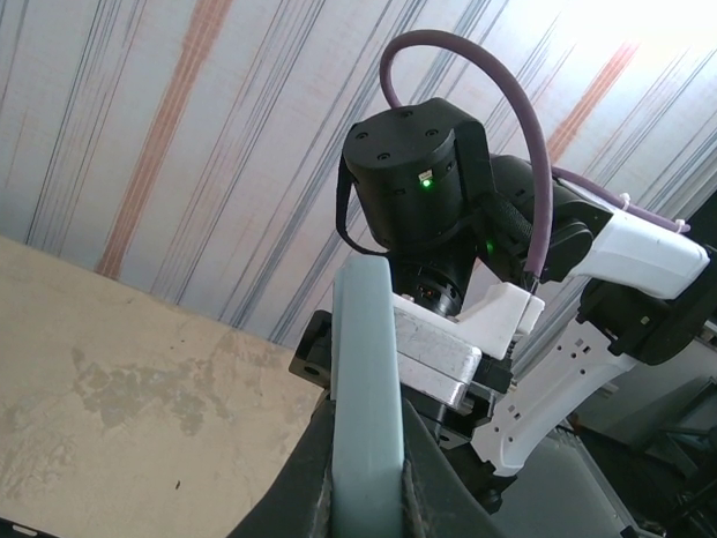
How far does the camera sit from the surface at (333, 515) in cm? Tell me briefly.
=> Estimated at 6.8 centimetres.
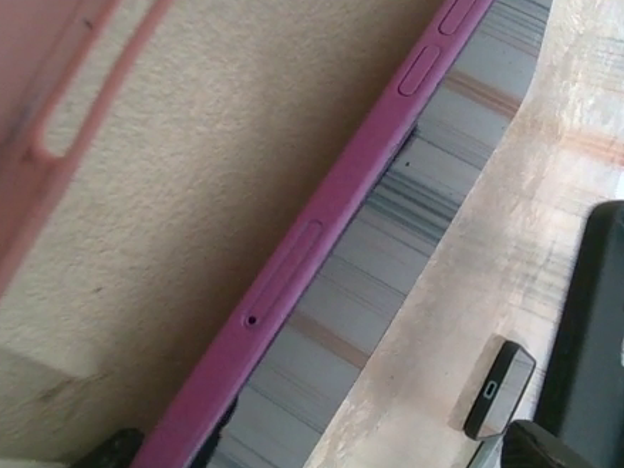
How far does the camera sit from the surface at (202, 34) in cm? Tell me briefly.
=> Estimated at 7.5 centimetres.
